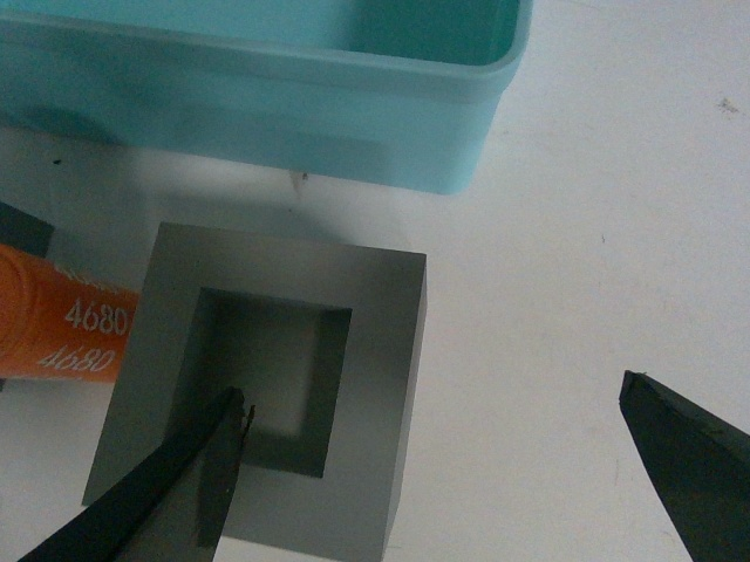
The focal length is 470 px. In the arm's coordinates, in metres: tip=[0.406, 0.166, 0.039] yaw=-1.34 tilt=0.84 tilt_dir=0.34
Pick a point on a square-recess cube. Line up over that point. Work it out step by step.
Square-recess cube: pixel (369, 375)
Where the gripper would land: (416, 403)
Gap right in the picture: about -0.014 m
Gap up in the picture: about 0.009 m
Picture right, in the arm's axes = (cos(yaw), sin(yaw)) = (cos(-1.34), sin(-1.34)) = (0.229, -0.973)
Picture up, in the arm's axes = (-sin(yaw), cos(yaw)) = (0.973, 0.229)
Move = gap right * picture right + gap up * picture up = -0.014 * (0.229, -0.973) + 0.009 * (0.973, 0.229) = (0.006, 0.016) m
Goal = tip + move = (0.406, 0.166) + (0.006, 0.016) = (0.412, 0.182) m
Length of the move = sqrt(0.006^2 + 0.016^2) = 0.017 m
Lined up before moving (within 0.02 m)? 0.017 < 0.02, so yes
